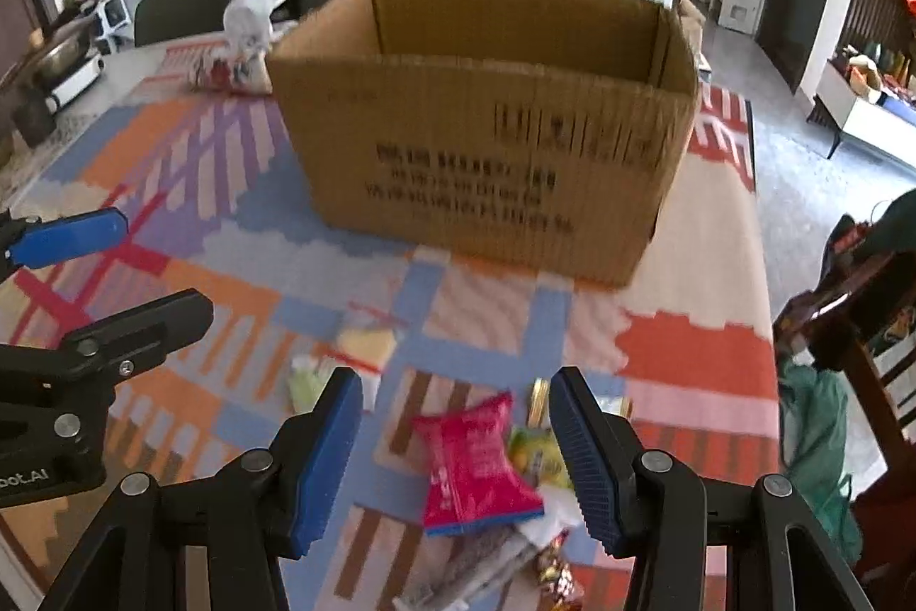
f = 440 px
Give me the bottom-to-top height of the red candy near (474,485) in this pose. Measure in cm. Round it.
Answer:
3
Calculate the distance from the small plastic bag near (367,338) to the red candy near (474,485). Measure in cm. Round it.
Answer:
11
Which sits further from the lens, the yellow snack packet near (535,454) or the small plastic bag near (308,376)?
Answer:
small plastic bag
